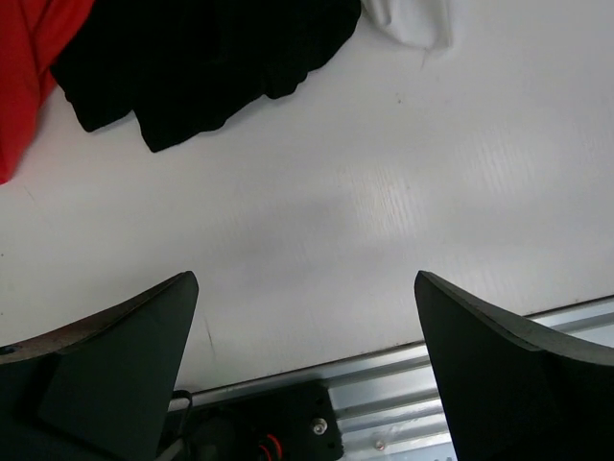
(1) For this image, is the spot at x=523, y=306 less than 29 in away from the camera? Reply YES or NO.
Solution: YES
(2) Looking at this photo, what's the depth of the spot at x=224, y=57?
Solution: around 232 mm
